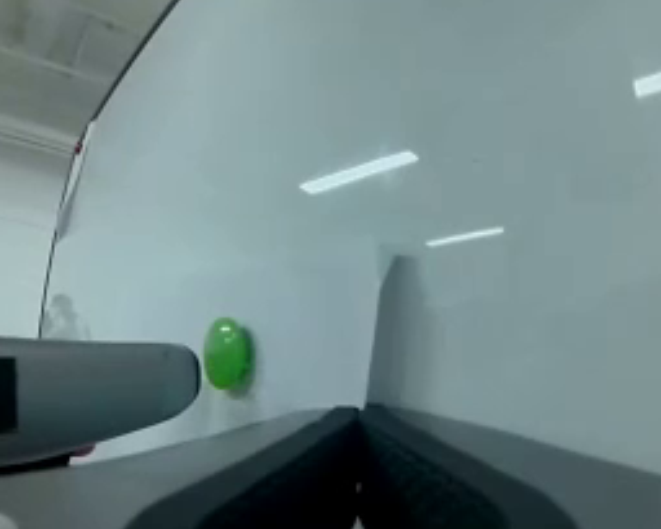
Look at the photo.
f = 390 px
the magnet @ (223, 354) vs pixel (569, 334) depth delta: 3.3 in
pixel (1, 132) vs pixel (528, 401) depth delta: 84.2 in
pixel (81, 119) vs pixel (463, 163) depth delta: 103.7 in
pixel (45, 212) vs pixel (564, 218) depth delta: 100.2 in
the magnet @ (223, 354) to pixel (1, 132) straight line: 126.2 in
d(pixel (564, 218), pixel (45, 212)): 133.8 in
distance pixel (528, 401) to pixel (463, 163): 2.5 in
